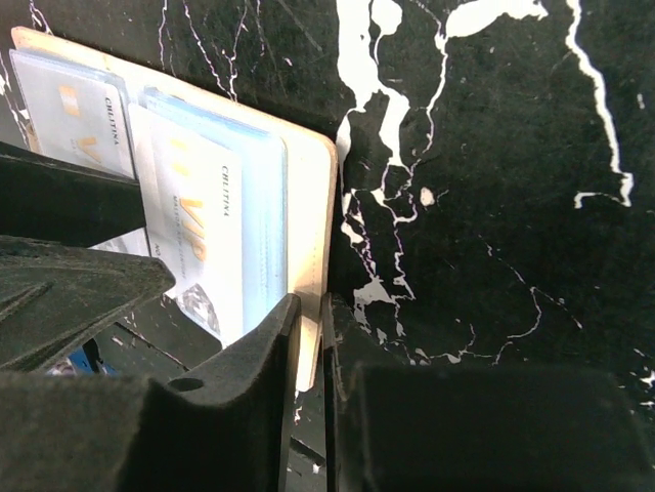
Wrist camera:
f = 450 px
Depth to the spot at pixel [519, 96], please. A rough figure will do.

4 inches

Depth of the spot at pixel [642, 156] from the viewer? A rough figure will do.

3 inches

The spot at pixel [266, 137] is it farther from camera than the spot at pixel [392, 26]? True or false?

true

Give me the range from the camera to the spot at pixel [195, 139]. A rough figure will do.

6 inches

Judge whether the spot at pixel [362, 155] lies more than 12 inches away from the camera. True or false?

false

